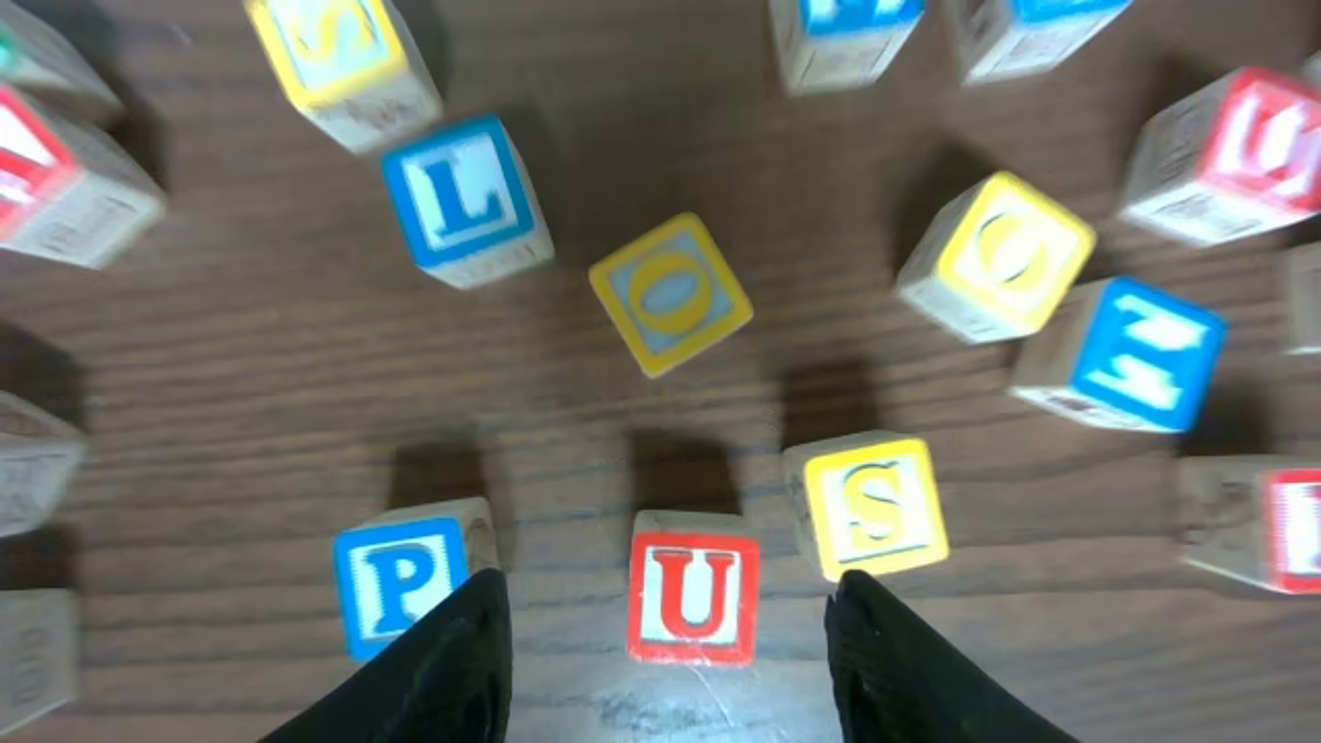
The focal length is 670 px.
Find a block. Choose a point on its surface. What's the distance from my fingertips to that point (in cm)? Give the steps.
Where the fingertips would meet: at (658, 610), depth ≈ 9.5 cm
Block: at (667, 287), depth ≈ 15.9 cm
Forward = object depth - fingertip depth = 15.9 - 9.5 = 6.4 cm
Right of the fingertips ≈ 0.2 cm
Down from the fingertips ≈ -5.4 cm
Straight-line distance = √(forward² + right² + down²) = √(6.4² + 0.2² + (-5.4)²) = 8.4 cm
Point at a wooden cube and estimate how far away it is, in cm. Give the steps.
Position in the image: (694, 564)
Edge pixels: (631, 586), (759, 592)
Size in pixels = √((759 - 631)² + (592 - 586)²) = 128 px
Real size ≈ 3.0 cm
Distance = focal length · real size / size in pixels = 670 · 3.0 / 128 = 15.7 cm
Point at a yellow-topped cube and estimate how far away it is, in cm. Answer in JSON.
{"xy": [859, 477], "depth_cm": 15.8}
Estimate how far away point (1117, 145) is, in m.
0.193
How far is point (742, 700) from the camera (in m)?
0.186
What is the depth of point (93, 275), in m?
0.187
